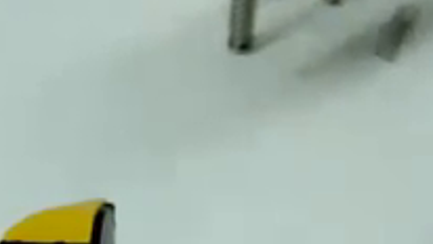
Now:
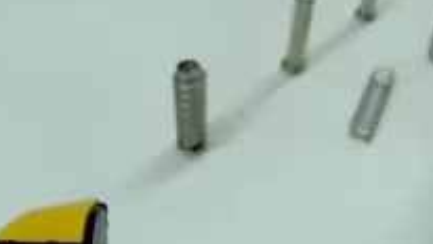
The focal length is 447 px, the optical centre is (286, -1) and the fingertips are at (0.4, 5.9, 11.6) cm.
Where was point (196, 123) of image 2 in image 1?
[246, 24]
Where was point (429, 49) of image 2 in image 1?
out of view
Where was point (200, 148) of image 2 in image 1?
[247, 48]
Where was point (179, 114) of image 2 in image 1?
[233, 12]
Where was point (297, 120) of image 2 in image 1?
[331, 38]
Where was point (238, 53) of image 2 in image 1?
out of view
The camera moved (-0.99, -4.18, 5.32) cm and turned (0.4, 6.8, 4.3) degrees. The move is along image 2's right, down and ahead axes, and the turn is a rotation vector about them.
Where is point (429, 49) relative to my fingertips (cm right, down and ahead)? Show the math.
In image 1: out of view, so can't triangulate
Depth by eye: about 30.6 cm
Right of the camera: about 10.2 cm
Down from the camera: about 3.6 cm
Offset = (right, down, depth) - fingertips = (10.2, 3.6, 30.6) - (0.4, 5.9, 11.6) = (9.8, -2.3, 19.0) cm
Between the fingers? no
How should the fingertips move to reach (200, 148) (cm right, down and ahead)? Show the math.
In image 1: (247, 48)
Lens distortion: too large to triangulate
Depth by eye: about 22.3 cm
Right of the camera: about -4.5 cm
Down from the camera: about 7.9 cm
Offset = (right, down, depth) - fingertips = (-4.5, 7.9, 22.3) - (0.4, 5.9, 11.6) = (-4.9, 2.0, 10.7) cm
Between the fingers? no
